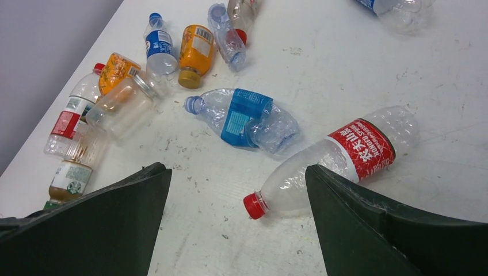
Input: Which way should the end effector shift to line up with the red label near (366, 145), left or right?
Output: Right
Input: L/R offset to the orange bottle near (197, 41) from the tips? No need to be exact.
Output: Left 0.08 m
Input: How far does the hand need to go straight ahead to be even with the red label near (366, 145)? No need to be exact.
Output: Approximately 0.10 m
